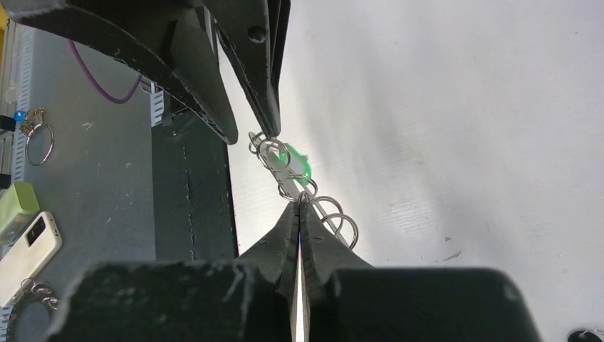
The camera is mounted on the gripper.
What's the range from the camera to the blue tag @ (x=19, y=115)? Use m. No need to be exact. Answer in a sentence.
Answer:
The z-distance from the camera to the blue tag @ (x=19, y=115) is 0.63 m.
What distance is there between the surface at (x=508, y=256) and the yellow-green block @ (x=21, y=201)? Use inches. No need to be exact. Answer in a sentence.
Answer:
Taking depth into account, the surface at (x=508, y=256) and the yellow-green block @ (x=21, y=201) are 29 in apart.
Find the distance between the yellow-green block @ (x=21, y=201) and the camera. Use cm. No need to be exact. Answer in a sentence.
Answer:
The estimated depth of the yellow-green block @ (x=21, y=201) from the camera is 53 cm.
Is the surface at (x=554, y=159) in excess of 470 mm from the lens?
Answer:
no
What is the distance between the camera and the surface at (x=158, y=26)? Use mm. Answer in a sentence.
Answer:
The range from the camera to the surface at (x=158, y=26) is 127 mm.
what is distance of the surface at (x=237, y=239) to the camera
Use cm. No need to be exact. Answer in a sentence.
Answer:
The depth of the surface at (x=237, y=239) is 38 cm.
